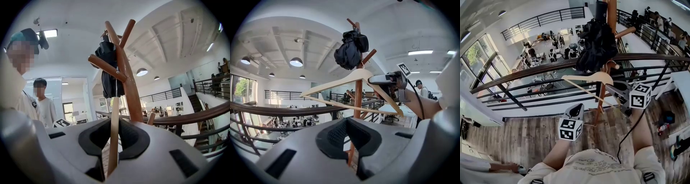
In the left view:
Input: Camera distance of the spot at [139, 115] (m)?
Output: Around 0.119 meters.
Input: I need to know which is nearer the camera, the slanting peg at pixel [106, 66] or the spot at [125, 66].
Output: The slanting peg at pixel [106, 66] is in front.
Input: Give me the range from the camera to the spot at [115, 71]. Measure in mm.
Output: About 116 millimeters.
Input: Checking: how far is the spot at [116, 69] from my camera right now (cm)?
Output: The camera is 11.9 centimeters from the spot at [116, 69].
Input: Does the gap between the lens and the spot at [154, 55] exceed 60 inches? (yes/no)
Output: Yes
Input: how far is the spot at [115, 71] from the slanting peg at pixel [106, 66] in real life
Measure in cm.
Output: They're about 2.5 centimeters apart.
